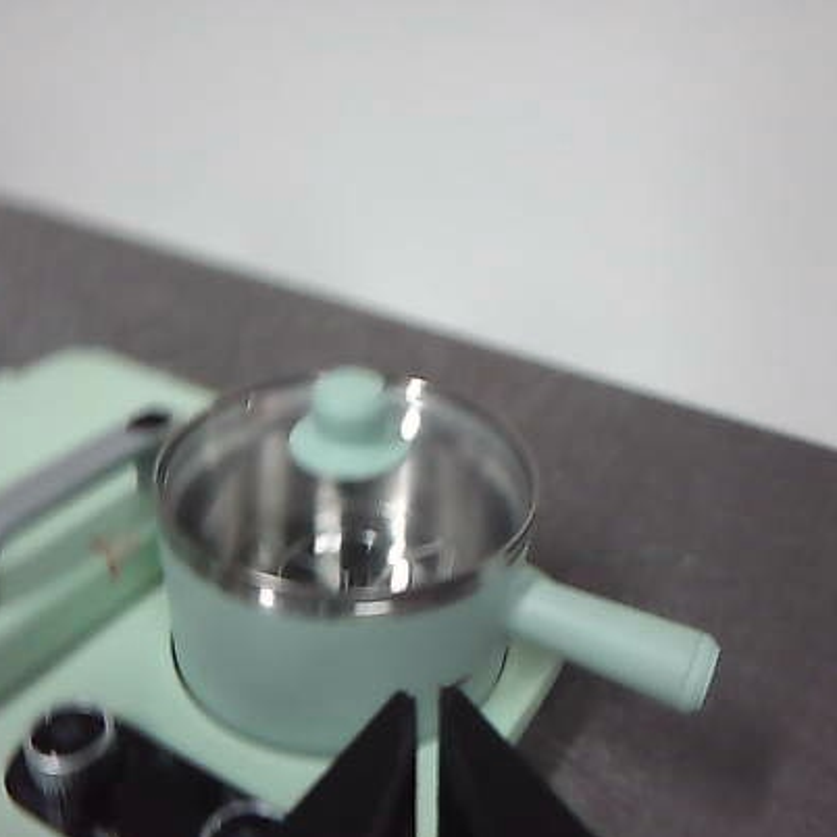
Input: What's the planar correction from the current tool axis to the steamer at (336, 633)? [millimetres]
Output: 32 to the left / 96 down
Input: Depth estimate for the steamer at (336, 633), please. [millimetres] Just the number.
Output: 337
